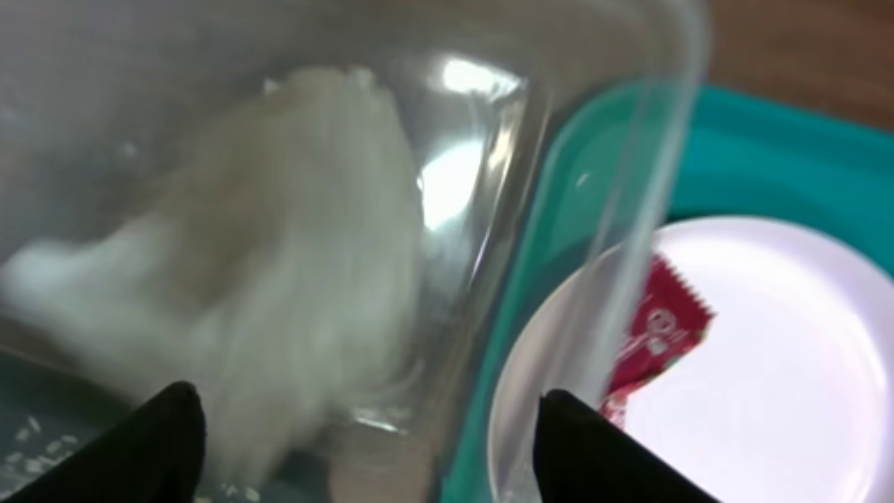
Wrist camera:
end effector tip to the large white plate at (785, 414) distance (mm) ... 246
